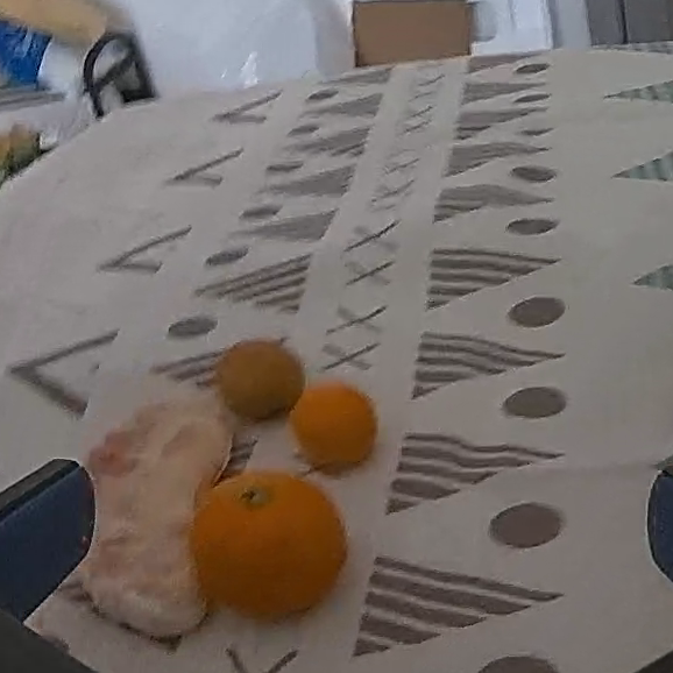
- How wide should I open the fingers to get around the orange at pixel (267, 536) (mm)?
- Just about 38 mm.
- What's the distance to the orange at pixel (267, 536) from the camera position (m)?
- Roughly 0.196 m.
